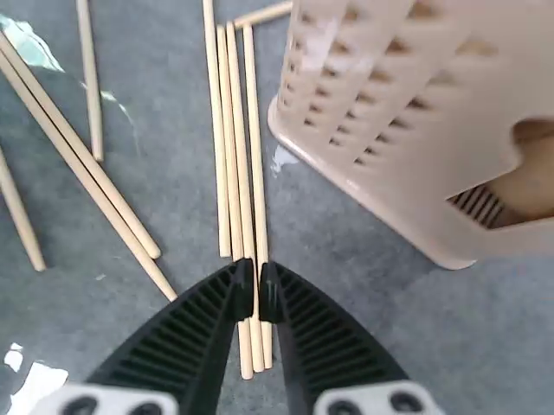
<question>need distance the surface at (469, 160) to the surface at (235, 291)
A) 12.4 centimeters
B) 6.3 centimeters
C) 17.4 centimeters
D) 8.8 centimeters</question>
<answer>D</answer>
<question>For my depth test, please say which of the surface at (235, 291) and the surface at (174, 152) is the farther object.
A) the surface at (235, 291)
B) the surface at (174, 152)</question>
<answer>B</answer>
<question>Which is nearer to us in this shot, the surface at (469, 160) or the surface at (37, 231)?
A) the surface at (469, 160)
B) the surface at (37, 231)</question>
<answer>A</answer>
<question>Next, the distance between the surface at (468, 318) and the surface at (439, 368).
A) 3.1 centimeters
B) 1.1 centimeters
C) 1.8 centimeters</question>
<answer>A</answer>
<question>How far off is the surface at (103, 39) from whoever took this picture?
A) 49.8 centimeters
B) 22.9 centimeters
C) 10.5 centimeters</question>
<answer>B</answer>
